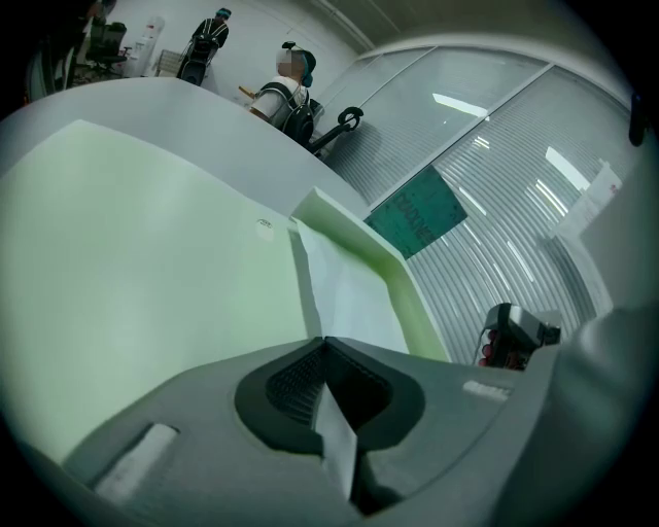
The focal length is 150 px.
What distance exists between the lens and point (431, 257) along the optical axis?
1.633ft

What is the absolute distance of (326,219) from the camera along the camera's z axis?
185mm

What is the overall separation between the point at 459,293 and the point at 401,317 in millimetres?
348

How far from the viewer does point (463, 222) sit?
43.6cm

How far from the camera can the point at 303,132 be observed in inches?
33.81

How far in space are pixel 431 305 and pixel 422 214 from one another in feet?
1.00

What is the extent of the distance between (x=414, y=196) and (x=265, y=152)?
1.248 feet

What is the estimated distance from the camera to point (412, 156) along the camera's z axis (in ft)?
2.08

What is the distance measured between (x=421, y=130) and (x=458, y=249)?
0.68 meters

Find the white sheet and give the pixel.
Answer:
[346, 294]

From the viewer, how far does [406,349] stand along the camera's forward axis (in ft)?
0.69

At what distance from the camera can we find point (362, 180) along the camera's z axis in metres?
0.85

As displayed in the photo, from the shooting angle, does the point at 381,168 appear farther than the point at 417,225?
Yes

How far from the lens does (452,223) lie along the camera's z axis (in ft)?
1.14

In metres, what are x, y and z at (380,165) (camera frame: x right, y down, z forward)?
(0.294, -0.544, 0.775)

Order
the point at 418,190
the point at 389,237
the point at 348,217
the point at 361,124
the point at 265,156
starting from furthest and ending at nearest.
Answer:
1. the point at 361,124
2. the point at 389,237
3. the point at 418,190
4. the point at 265,156
5. the point at 348,217

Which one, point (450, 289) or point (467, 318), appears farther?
point (450, 289)

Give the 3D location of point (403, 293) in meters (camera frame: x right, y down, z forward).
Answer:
(0.123, 0.054, 0.239)
